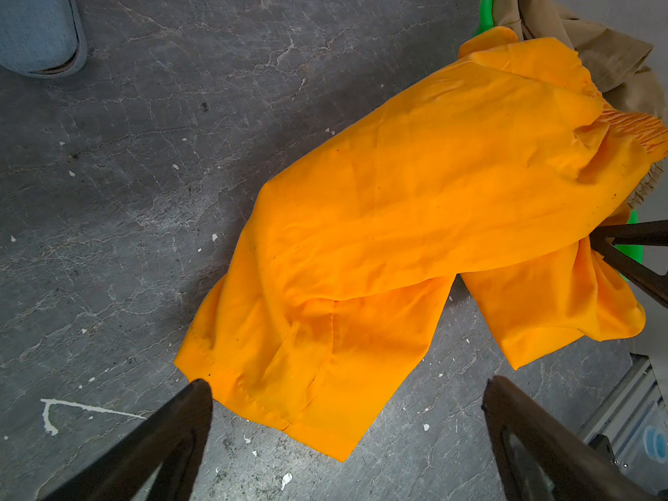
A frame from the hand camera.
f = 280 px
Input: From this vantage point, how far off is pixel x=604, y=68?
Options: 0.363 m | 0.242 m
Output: 0.363 m
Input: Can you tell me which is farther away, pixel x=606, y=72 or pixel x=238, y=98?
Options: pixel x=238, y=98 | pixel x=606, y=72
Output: pixel x=606, y=72
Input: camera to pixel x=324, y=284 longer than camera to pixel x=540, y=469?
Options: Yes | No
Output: Yes
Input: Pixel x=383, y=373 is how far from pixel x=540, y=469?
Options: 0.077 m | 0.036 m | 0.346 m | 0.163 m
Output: 0.163 m
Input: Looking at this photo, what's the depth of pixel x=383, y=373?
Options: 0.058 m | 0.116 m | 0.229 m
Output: 0.229 m
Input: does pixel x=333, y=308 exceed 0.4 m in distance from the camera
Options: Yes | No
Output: No
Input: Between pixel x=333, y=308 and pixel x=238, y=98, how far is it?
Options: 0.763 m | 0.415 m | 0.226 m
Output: 0.226 m
